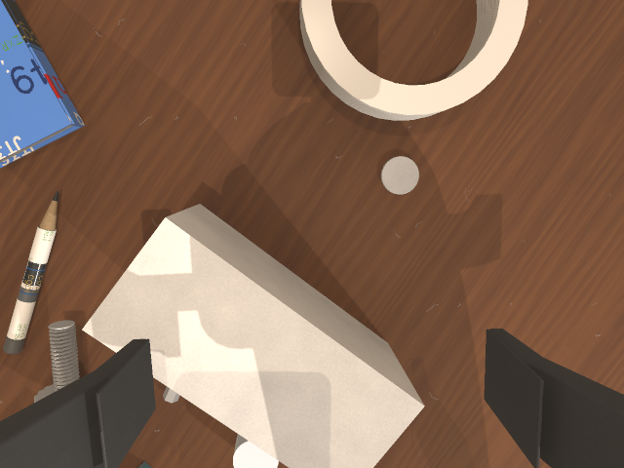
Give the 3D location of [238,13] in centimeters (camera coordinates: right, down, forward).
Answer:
(-3.6, -10.8, 21.5)

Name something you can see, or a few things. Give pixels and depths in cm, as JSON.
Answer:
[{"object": "cap", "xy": [252, 455], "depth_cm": 23.0}, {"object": "block", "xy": [257, 346], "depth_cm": 17.2}, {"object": "pen", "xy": [31, 280], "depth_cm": 22.0}, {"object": "coin", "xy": [400, 175], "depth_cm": 22.9}]

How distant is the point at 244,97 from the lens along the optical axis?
8.71 inches

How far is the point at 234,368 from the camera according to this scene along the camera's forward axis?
172 mm

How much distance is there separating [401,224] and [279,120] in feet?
0.274

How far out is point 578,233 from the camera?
24.2 cm

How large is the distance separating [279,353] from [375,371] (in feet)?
0.128

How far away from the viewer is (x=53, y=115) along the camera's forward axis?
0.206 m

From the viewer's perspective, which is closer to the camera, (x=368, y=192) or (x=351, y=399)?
(x=351, y=399)

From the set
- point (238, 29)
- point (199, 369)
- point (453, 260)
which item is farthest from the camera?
point (453, 260)

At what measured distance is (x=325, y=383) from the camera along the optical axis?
6.91 inches

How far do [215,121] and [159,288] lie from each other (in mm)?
96

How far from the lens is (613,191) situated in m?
0.239

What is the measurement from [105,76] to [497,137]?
0.657 feet

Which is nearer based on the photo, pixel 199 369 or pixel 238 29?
pixel 199 369

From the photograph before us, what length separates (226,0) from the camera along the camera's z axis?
0.703ft

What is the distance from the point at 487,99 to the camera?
0.228 meters

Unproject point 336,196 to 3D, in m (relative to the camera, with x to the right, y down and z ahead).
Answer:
(0.013, -0.020, 0.231)
